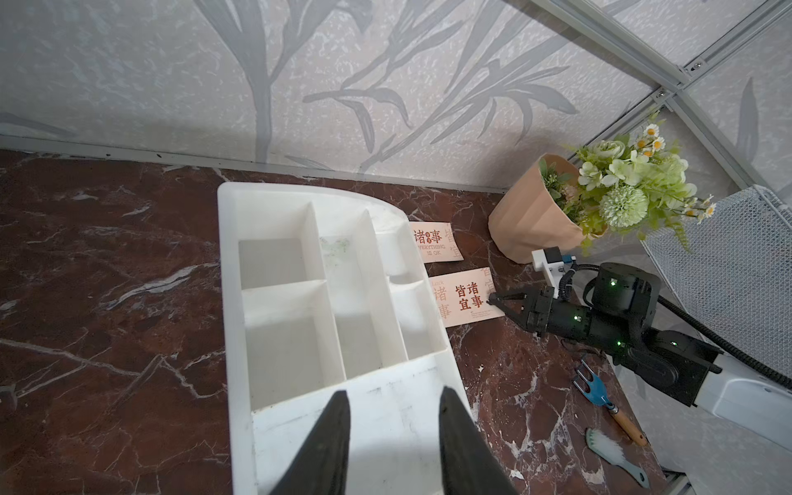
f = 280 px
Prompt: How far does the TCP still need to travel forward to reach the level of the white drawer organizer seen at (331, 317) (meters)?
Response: 0.082 meters

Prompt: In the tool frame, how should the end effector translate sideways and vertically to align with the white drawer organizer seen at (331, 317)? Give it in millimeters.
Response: left 42 millimeters; down 34 millimeters

